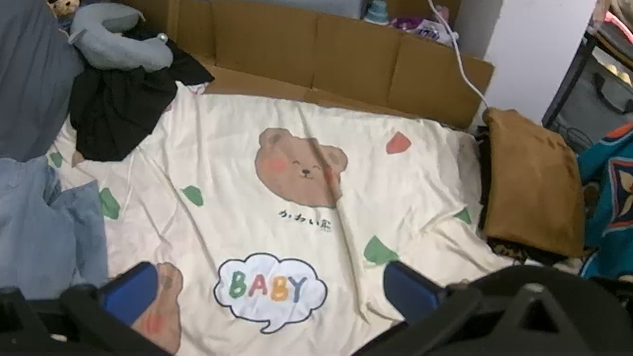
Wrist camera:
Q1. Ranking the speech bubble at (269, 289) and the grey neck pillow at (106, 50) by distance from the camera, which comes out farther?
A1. The grey neck pillow, by depth.

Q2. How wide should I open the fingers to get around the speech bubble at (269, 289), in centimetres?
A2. Looks like 18 cm.

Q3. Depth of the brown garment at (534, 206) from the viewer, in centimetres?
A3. Approximately 55 cm.

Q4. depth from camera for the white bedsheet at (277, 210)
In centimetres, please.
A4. Maybe 65 cm.

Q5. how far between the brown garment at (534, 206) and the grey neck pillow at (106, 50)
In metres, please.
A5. approx 0.99 m

